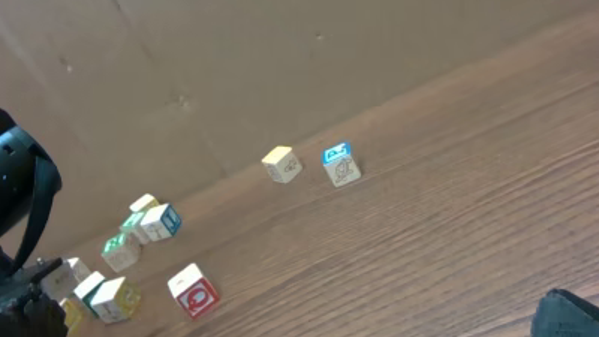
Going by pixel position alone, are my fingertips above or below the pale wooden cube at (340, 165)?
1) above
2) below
2)
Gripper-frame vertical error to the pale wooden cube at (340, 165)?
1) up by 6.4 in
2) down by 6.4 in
2)
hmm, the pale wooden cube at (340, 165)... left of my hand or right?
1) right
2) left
1)
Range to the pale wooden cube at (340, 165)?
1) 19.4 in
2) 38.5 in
1)
